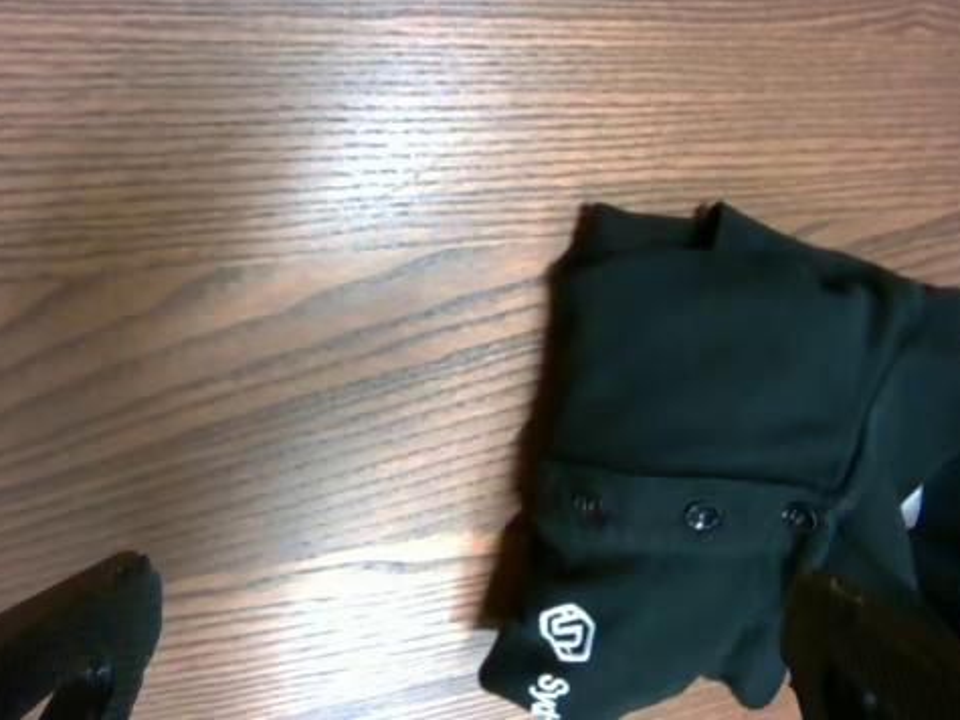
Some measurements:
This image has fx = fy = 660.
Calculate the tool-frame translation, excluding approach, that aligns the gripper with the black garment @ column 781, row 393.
Right: 11.8 cm, down: 5.1 cm
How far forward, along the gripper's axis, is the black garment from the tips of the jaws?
~14.9 cm
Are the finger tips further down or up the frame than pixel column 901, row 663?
Up
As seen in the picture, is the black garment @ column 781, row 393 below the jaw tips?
No
